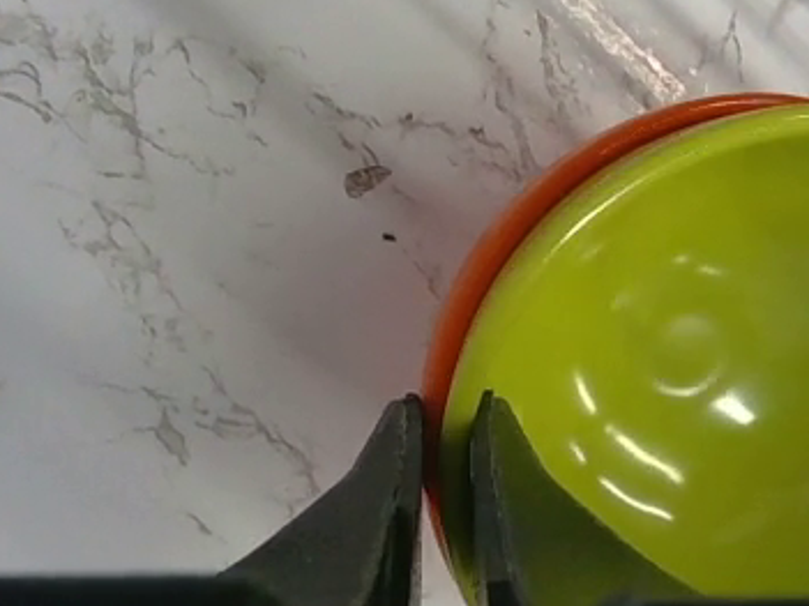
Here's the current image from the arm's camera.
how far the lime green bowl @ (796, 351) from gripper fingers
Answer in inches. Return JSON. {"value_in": 2.7}
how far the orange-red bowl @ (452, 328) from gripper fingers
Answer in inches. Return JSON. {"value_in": 0.7}
